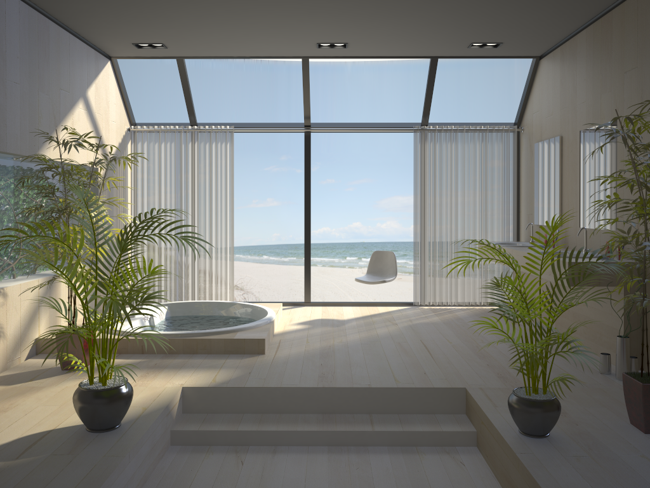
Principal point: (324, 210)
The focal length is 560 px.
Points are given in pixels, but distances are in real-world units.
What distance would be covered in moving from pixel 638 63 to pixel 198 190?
453cm

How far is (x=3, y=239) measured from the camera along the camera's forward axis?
409cm

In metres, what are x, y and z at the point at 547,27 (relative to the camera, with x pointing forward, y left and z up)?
(4.98, -1.97, 1.62)

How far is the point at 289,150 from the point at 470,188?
1082 cm

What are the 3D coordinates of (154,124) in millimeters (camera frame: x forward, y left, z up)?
(6640, 2014, 1008)

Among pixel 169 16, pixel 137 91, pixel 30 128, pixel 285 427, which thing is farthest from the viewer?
pixel 137 91

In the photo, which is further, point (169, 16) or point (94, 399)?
point (169, 16)

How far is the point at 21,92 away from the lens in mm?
4241

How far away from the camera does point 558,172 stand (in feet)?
17.7

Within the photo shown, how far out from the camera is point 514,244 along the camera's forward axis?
236 inches

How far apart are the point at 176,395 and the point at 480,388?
1.93 meters

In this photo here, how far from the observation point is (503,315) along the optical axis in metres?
2.66

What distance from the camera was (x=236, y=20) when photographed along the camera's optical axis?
15.7 feet

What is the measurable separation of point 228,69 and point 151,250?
10925mm

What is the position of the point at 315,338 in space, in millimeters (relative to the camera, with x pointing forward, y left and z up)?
(4965, 87, -1136)

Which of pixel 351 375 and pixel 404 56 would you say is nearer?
pixel 351 375

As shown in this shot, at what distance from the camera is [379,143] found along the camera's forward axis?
55.2 feet

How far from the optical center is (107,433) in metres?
2.90

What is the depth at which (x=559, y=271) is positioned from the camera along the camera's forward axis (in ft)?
9.48

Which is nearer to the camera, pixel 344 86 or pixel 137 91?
pixel 137 91

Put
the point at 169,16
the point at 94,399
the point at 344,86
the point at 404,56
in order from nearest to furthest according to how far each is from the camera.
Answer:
the point at 94,399, the point at 169,16, the point at 404,56, the point at 344,86

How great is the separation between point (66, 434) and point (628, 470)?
2.70 m

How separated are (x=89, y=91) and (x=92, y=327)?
3.35m
